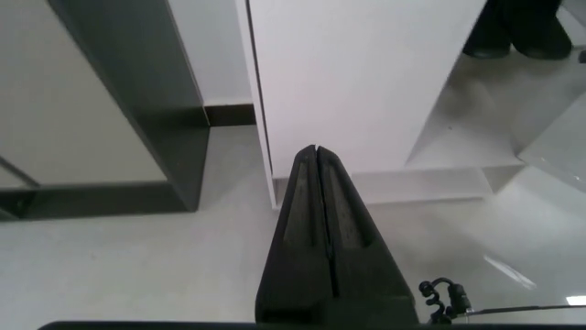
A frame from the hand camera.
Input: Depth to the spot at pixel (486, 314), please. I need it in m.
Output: Around 0.501 metres
